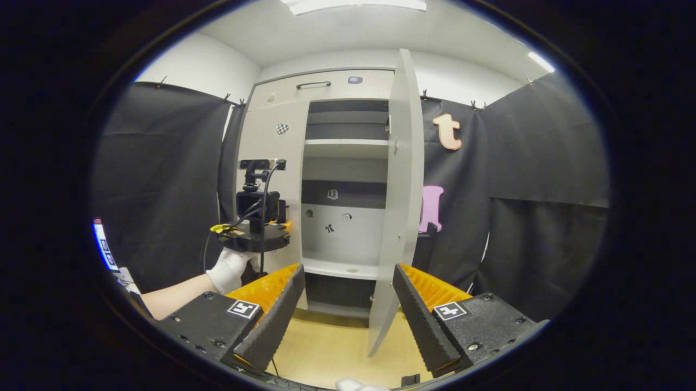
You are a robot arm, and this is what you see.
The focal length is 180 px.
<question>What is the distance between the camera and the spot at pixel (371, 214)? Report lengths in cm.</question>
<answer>77.6</answer>
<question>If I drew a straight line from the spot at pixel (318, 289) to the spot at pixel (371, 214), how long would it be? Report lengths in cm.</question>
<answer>45.0</answer>
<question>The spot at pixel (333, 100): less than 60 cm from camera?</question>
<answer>yep</answer>
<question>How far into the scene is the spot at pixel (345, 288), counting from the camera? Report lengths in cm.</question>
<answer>65.2</answer>
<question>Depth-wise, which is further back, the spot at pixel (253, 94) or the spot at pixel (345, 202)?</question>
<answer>spot at pixel (345, 202)</answer>
